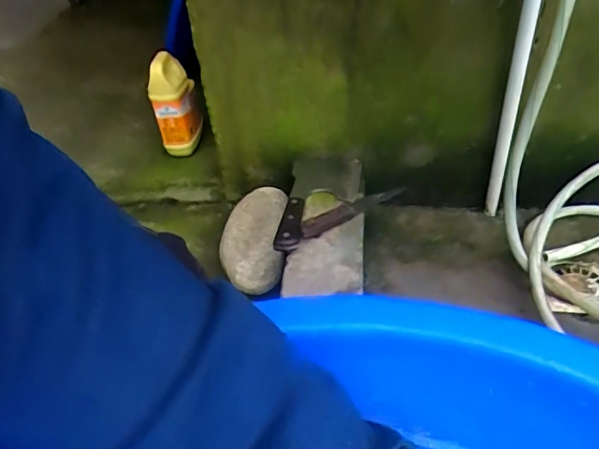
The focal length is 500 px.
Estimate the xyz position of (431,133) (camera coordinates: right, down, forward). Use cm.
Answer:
(24.7, -16.9, 91.6)

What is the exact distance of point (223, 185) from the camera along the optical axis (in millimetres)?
1085

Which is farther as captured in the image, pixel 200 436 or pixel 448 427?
pixel 448 427

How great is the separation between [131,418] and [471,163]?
2.993 feet

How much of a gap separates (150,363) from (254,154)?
0.856 m

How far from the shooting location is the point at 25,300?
16.9cm

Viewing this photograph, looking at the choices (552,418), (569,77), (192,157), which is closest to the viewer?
(552,418)

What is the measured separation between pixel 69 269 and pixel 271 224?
0.753 metres

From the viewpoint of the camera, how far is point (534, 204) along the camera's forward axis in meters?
1.066

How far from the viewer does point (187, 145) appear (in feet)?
3.648

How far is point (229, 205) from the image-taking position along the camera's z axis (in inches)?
43.52

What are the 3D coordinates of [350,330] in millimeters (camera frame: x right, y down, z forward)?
(27, 56, 261)

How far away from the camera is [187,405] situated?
7.09 inches

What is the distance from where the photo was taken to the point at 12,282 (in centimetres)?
16.7

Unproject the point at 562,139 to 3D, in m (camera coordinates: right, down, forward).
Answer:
(0.521, -0.168, 0.965)

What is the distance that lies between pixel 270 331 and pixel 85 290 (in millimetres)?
75

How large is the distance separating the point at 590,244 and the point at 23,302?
3.297ft

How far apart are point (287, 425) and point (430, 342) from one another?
101mm

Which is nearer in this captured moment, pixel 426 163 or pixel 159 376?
pixel 159 376

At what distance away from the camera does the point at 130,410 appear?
0.175 meters

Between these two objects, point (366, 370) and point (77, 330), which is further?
point (366, 370)

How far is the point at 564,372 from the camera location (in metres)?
0.233

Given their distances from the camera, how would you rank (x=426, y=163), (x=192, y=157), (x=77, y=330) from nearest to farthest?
(x=77, y=330)
(x=426, y=163)
(x=192, y=157)
